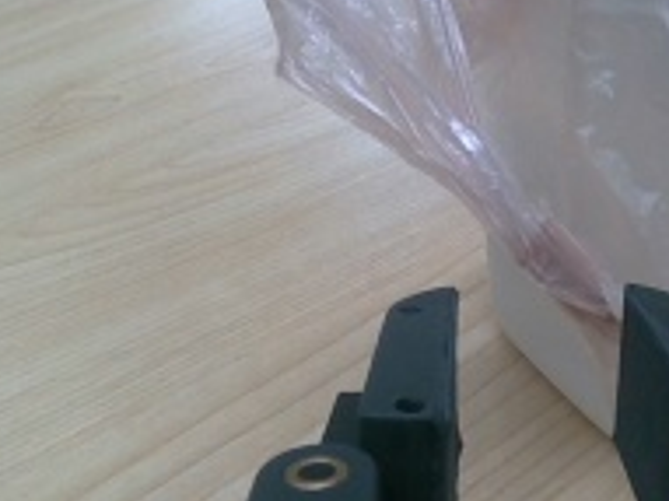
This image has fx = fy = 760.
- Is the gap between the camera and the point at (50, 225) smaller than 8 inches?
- Nope.
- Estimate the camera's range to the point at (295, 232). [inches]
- 10.1 inches.
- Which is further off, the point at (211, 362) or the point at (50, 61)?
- The point at (50, 61).
